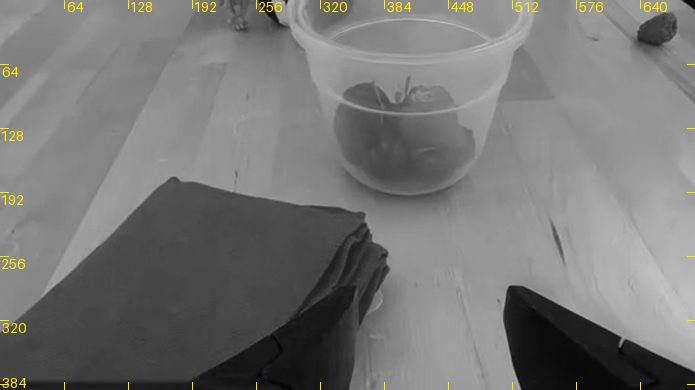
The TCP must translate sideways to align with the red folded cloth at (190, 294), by 8 centimeters to the left.
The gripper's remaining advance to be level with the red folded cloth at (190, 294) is 3 centimeters.
